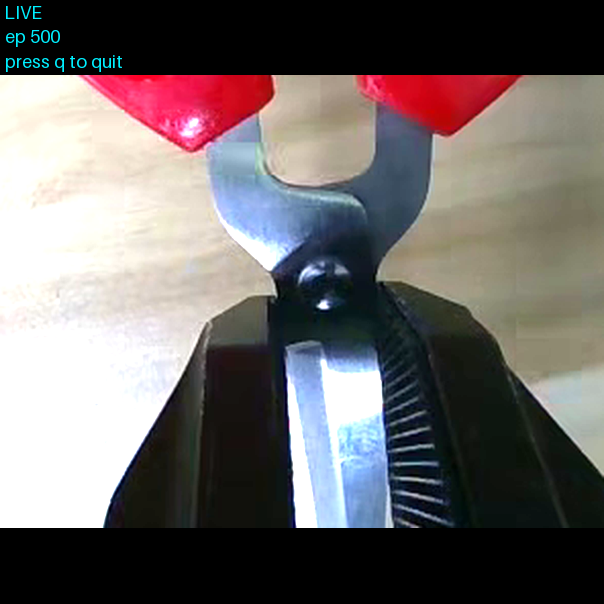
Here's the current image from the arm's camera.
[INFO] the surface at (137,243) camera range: 15.3 cm.
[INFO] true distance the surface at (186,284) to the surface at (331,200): 6.9 cm.
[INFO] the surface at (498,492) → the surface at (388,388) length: 3.1 cm.
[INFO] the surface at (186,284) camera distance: 15.6 cm.
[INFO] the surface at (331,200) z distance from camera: 9.3 cm.
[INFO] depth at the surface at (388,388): 9.7 cm.
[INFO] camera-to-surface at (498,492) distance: 6.7 cm.
